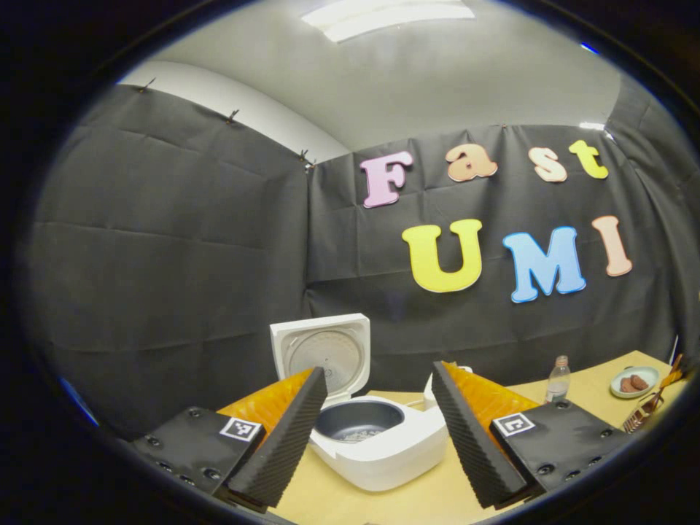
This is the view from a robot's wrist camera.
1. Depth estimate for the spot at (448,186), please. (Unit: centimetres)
Roughly 83.8 centimetres.
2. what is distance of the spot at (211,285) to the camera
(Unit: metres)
Close to 0.692 metres.
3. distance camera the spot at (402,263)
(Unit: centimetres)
88.2 centimetres, roughly.
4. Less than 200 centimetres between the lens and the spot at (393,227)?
Yes.
